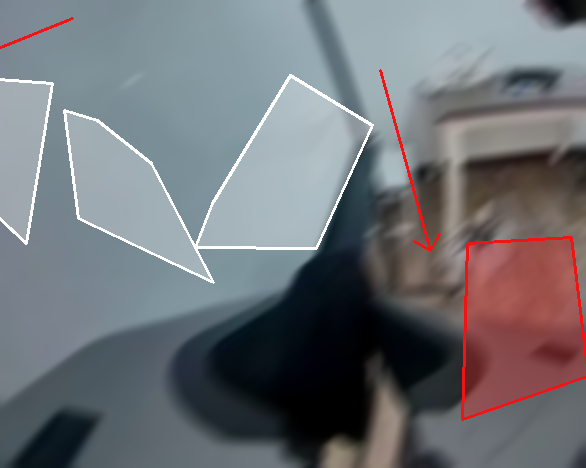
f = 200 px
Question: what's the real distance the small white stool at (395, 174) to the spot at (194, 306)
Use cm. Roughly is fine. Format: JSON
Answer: {"answer_cm": 109}

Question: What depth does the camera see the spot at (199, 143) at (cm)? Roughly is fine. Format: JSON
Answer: {"answer_cm": 10}

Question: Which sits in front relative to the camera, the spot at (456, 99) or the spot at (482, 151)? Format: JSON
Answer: {"answer": "spot at (456, 99)"}

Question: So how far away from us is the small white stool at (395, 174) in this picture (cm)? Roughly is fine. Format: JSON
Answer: {"answer_cm": 94}

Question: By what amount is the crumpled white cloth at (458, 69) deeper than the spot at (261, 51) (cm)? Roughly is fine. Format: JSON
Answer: {"answer_cm": 43}

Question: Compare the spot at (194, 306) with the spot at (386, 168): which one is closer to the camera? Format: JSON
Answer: {"answer": "spot at (194, 306)"}

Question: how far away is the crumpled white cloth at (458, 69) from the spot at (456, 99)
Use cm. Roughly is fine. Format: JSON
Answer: {"answer_cm": 31}

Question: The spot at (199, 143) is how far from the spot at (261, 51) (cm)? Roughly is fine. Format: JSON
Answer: {"answer_cm": 12}

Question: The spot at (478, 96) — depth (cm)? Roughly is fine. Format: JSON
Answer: {"answer_cm": 47}

